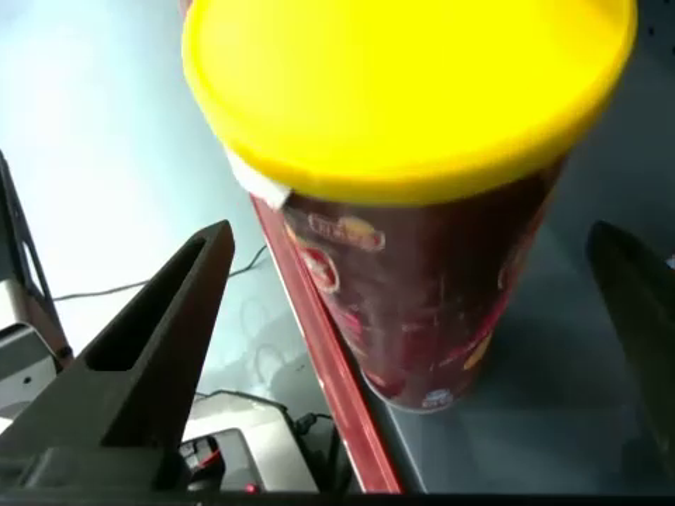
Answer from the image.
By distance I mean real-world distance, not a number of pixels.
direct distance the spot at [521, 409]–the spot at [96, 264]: 1398 millimeters.
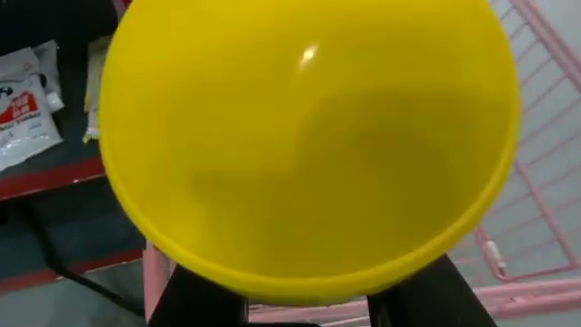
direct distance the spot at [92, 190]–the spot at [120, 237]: 178 millimeters.
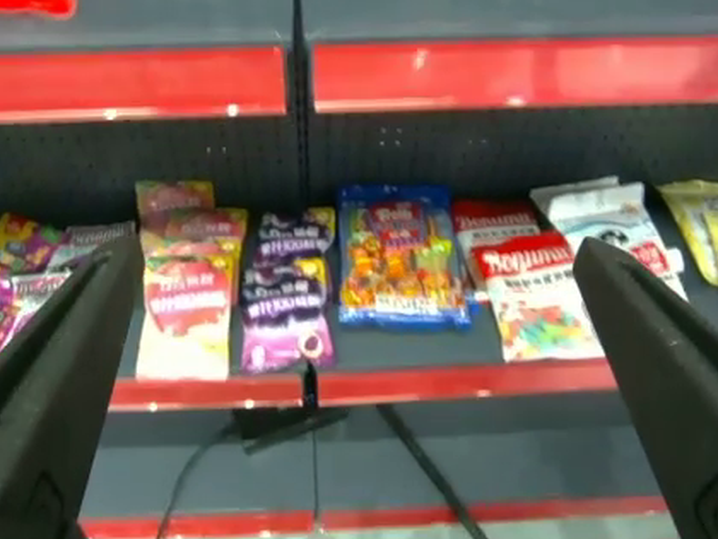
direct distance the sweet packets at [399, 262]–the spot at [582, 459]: 558 millimeters.
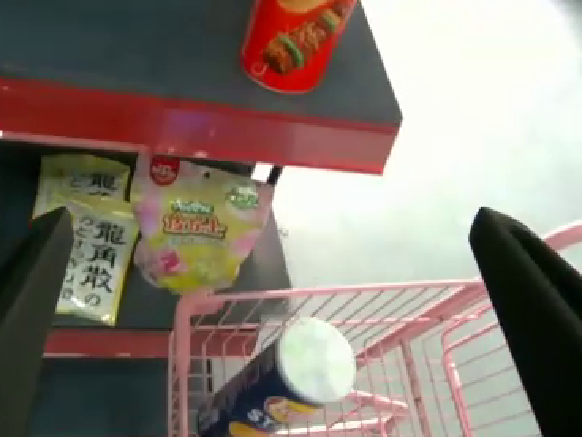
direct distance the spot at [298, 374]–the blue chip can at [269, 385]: 33 millimeters.
